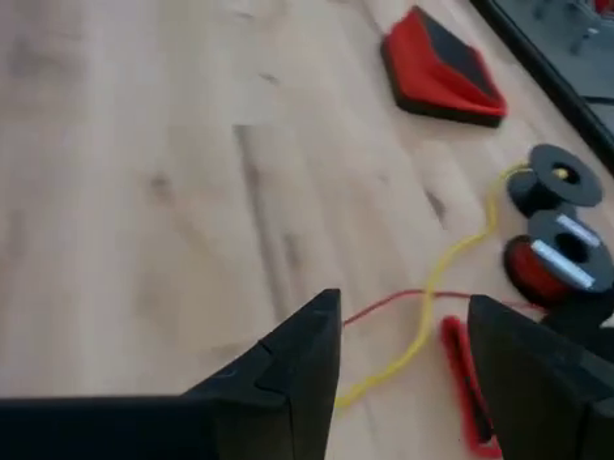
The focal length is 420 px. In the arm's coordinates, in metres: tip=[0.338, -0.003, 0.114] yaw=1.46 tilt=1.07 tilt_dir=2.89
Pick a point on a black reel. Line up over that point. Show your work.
Black reel: at (555, 177)
Spot straight below the gripper: (326, 436)
Error right in the picture ~ 0.165 m
Error up in the picture ~ 0.194 m
Picture right, in the arm's axes = (cos(yaw), sin(yaw)) = (cos(1.46), sin(1.46)) = (0.111, 0.994)
Picture up, in the arm's axes = (-sin(yaw), cos(yaw)) = (-0.994, 0.111)
Move = error right * picture right + error up * picture up = 0.165 * (0.111, 0.994) + 0.194 * (-0.994, 0.111) = (-0.175, 0.186) m
New position = tip + move = (0.338, -0.003) + (-0.175, 0.186) = (0.163, 0.183) m
Distance to move = sqrt((-0.175)**2 + 0.186**2) = 0.255 m
Already lined up (within 0.02 m)? 0.255 >= 0.02, so no
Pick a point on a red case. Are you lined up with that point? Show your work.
Red case: at (442, 68)
Spot straight below the gripper: (326, 436)
Error right in the picture ~ 0.071 m
Error up in the picture ~ 0.285 m
Picture right, in the arm's axes = (cos(yaw), sin(yaw)) = (cos(1.46), sin(1.46)) = (0.111, 0.994)
Picture up, in the arm's axes = (-sin(yaw), cos(yaw)) = (-0.994, 0.111)
Move = error right * picture right + error up * picture up = 0.071 * (0.111, 0.994) + 0.285 * (-0.994, 0.111) = (-0.275, 0.102) m
New position = tip + move = (0.338, -0.003) + (-0.275, 0.102) = (0.063, 0.099) m
Distance to move = sqrt((-0.275)**2 + 0.102**2) = 0.293 m
Lined up (within 0.02 m)? 0.293 >= 0.02, so no
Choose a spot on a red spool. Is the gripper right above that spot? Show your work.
Red spool: at (549, 262)
Spot straight below the gripper: (326, 436)
Error right in the picture ~ 0.132 m
Error up in the picture ~ 0.105 m
Picture right, in the arm's axes = (cos(yaw), sin(yaw)) = (cos(1.46), sin(1.46)) = (0.111, 0.994)
Picture up, in the arm's axes = (-sin(yaw), cos(yaw)) = (-0.994, 0.111)
Move = error right * picture right + error up * picture up = 0.132 * (0.111, 0.994) + 0.105 * (-0.994, 0.111) = (-0.090, 0.143) m
New position = tip + move = (0.338, -0.003) + (-0.090, 0.143) = (0.248, 0.140) m
Distance to move = sqrt((-0.090)**2 + 0.143**2) = 0.169 m
Lined up (within 0.02 m)? 0.169 >= 0.02, so no
